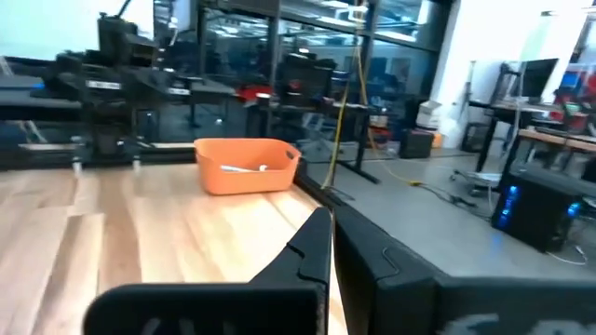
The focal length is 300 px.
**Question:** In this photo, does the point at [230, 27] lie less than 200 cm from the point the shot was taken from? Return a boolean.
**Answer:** False

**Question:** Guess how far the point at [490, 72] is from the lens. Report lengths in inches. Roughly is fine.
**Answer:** 199

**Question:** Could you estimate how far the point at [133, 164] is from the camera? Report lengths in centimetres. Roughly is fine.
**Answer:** 64

